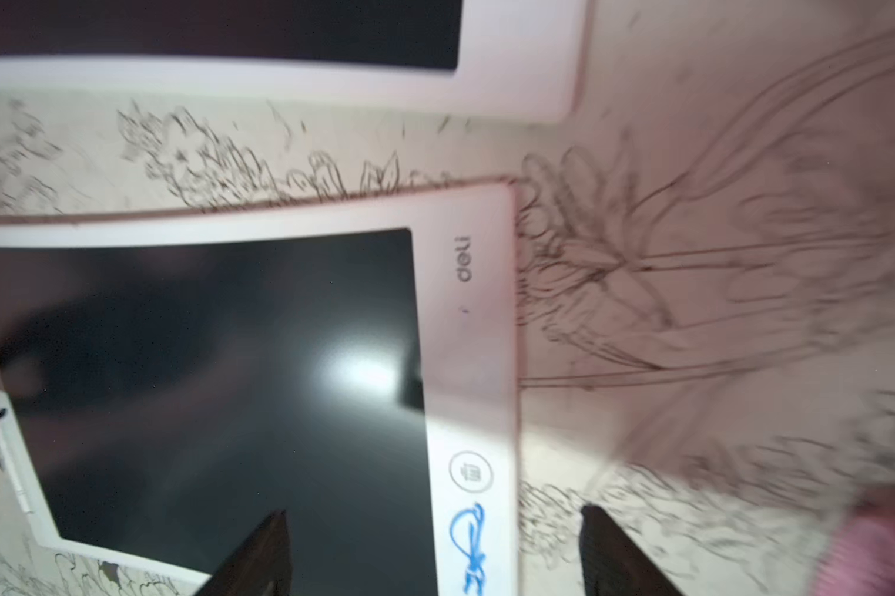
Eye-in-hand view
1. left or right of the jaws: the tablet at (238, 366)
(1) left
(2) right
(1) left
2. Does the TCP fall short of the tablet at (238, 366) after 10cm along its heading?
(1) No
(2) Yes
(1) No
